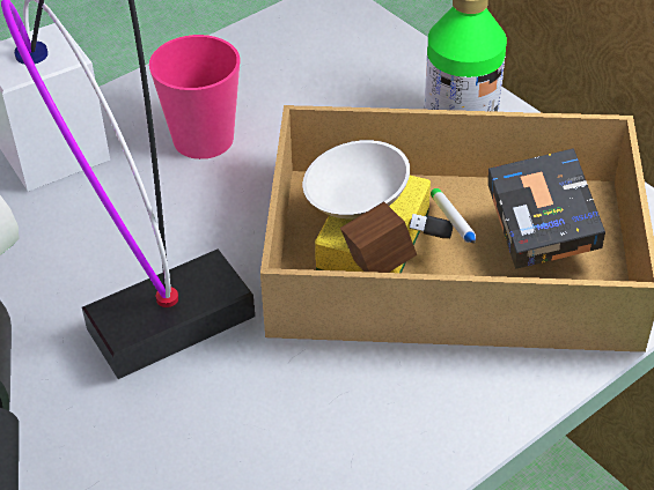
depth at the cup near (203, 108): 107 centimeters
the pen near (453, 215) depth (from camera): 99 centimeters
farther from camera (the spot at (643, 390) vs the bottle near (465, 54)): the spot at (643, 390)
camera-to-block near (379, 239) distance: 94 centimeters
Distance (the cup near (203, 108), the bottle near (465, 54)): 23 centimeters
